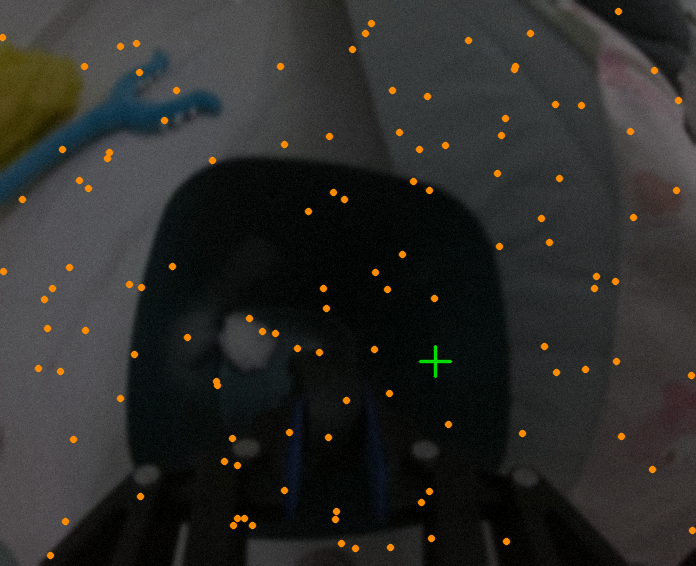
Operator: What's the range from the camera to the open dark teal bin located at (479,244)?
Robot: Approximately 23.3 cm
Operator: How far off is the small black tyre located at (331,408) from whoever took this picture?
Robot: Approximately 10.5 cm
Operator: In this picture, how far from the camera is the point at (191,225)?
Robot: Approximately 20.2 cm
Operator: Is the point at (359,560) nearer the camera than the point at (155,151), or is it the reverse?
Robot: The point at (359,560)
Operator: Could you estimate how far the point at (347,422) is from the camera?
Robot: Approximately 10.5 cm
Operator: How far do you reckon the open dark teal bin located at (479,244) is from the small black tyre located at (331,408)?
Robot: Approximately 17.7 cm
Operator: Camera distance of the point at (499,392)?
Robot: Approximately 19.9 cm
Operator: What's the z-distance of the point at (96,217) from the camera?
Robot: Approximately 42.2 cm
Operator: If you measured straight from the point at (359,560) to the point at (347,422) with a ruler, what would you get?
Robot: Approximately 43.8 cm
